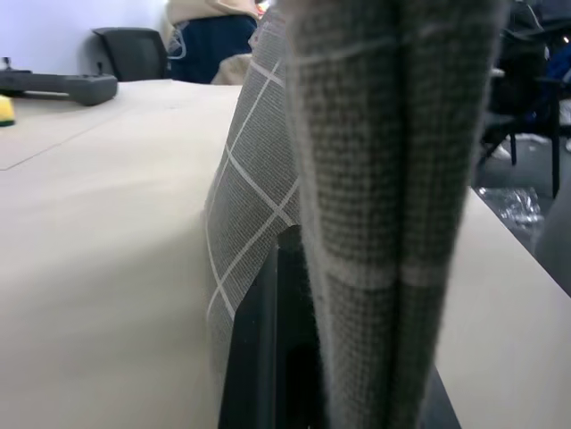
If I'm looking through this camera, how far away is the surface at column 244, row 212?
That's 0.114 m.
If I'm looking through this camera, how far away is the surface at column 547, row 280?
That's 0.188 m.
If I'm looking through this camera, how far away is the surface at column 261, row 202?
That's 0.107 m.
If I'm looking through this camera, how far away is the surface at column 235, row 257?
That's 0.115 m.
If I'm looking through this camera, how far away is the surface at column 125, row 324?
That's 0.144 m.
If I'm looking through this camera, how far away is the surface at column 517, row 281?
That's 0.184 m.
